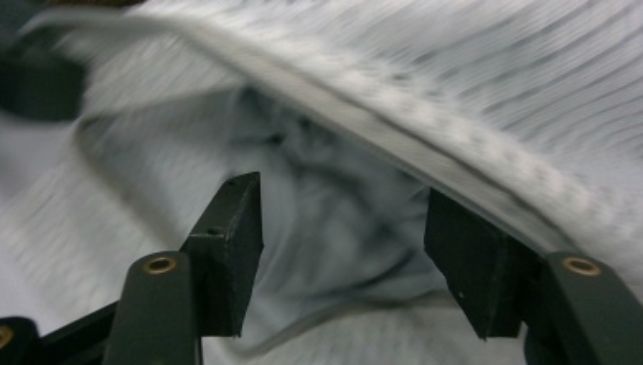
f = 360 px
camera-to-spot at pixel x=170, y=132 distance (cm): 15.4
nearest to cam (the spot at pixel x=607, y=281|the spot at pixel x=23, y=278): spot at pixel x=607, y=281
camera range to the spot at pixel x=323, y=228 (cm): 12.3
the spot at pixel x=516, y=243 distance from viewpoint (cm): 7.2
sensor-to-spot at pixel x=506, y=179 distance (cm): 7.9
estimated depth of the spot at pixel x=561, y=223 (cm): 7.8
